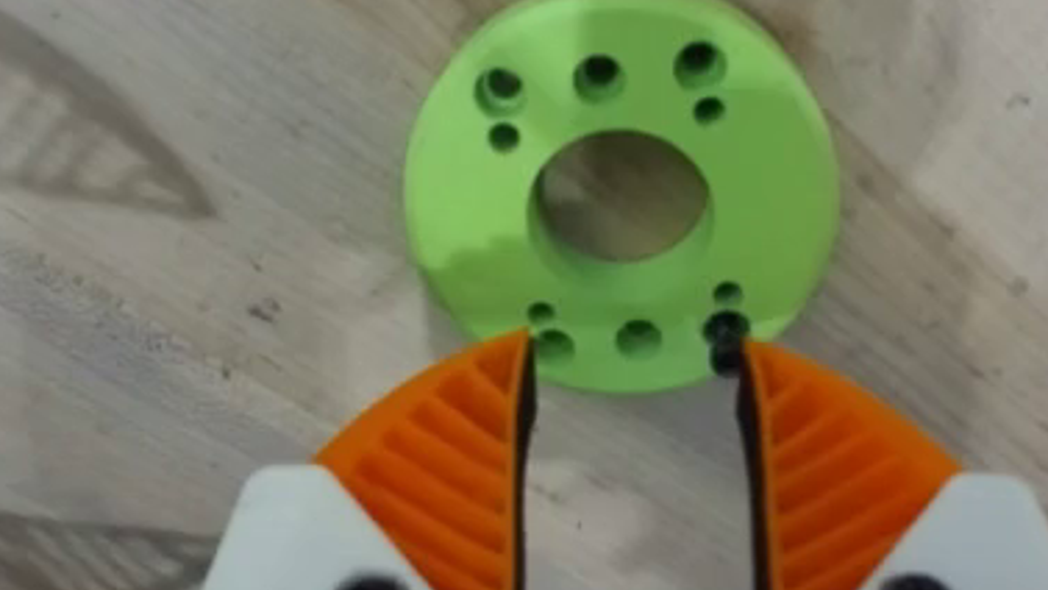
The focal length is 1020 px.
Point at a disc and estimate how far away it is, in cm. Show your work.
Location: (774, 160)
Edge pixels: (434, 86), (815, 283)
Size in pixels = √((815 - 434)² + (283 - 86)²) = 429 px
Real size ≈ 8.6 cm
Depth = focal length × real size / size in pixels = 1020 × 8.6 / 429 = 20.4 cm
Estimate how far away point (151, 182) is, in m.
0.22
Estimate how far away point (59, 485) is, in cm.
26.7
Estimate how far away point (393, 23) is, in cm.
20.5
